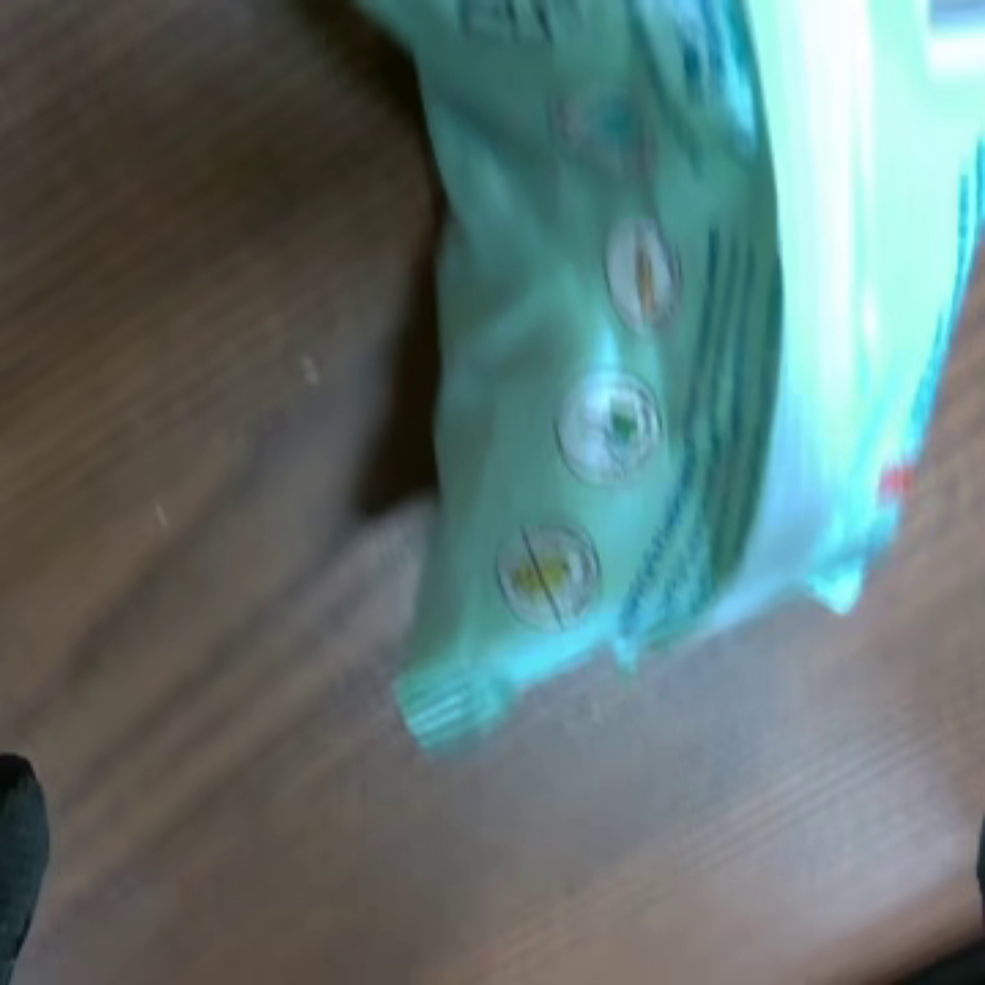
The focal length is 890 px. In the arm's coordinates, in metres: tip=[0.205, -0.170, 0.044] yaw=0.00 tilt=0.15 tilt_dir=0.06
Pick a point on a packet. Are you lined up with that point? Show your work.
Packet: at (720, 160)
Going straight down, the gripper lands at: (468, 682)
Offset right in the picture ≈ 0.022 m
Offset up in the picture ≈ 0.064 m
Picture right, in the arm's axes = (cos(yaw), sin(yaw)) = (cos(0.00), sin(0.00)) = (1.000, 0.000)
Picture up, in the arm's axes = (-sin(yaw), cos(yaw)) = (0.000, 1.000)
Move = offset right * picture right + offset up * picture up = 0.022 * (1.000, 0.000) + 0.064 * (0.000, 1.000) = (0.022, 0.064) m
New position = tip + move = (0.205, -0.170) + (0.022, 0.064) = (0.227, -0.106) m
Distance to move = sqrt(0.022^2 + 0.064^2) = 0.068 m
Lined up (within 0.02 m)? 0.068 >= 0.02, so no
